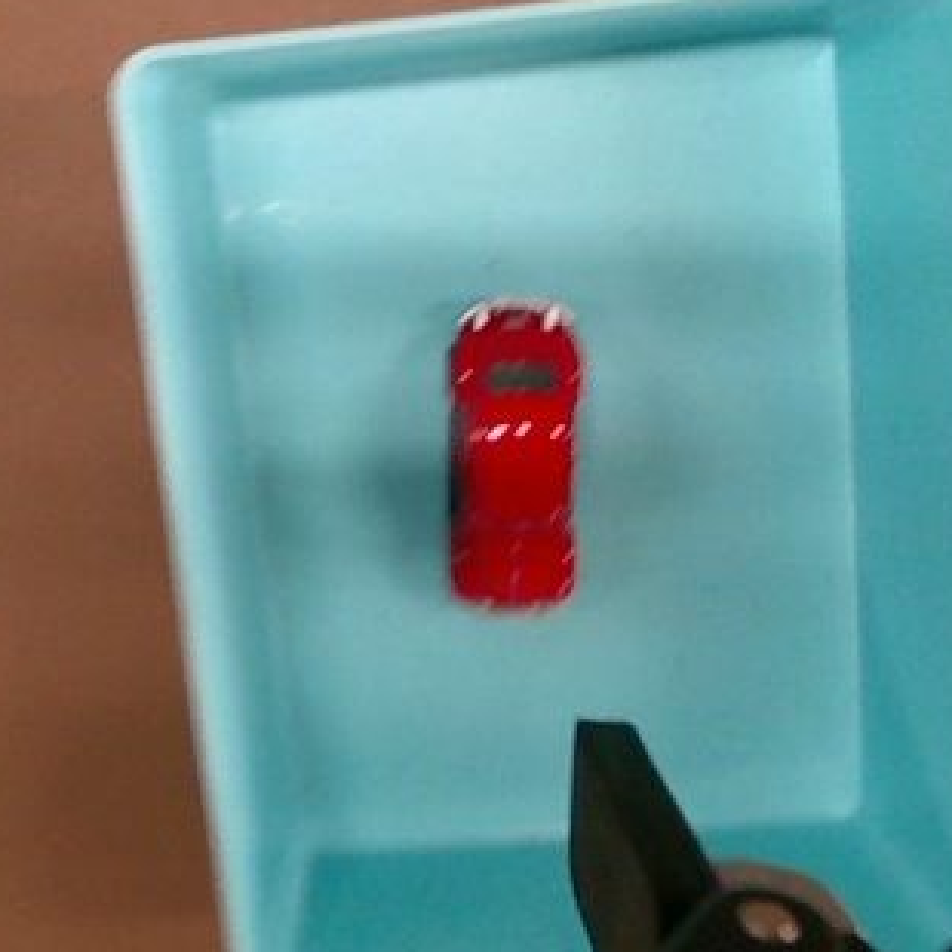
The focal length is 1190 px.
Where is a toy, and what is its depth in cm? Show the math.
Location: (514, 452)
Endpoints: (515, 302), (515, 609)
Size in pixels = 609 − 302 = 307 px
True size ≈ 10.8 cm
Depth = focal length × true size ÷ size in pixels = 1190 × 10.8 ÷ 307 = 41.9 cm
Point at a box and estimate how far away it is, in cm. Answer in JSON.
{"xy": [179, 492], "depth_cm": 34.7}
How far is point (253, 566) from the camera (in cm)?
44.0
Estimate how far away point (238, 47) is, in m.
0.33
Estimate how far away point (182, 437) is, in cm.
35.2
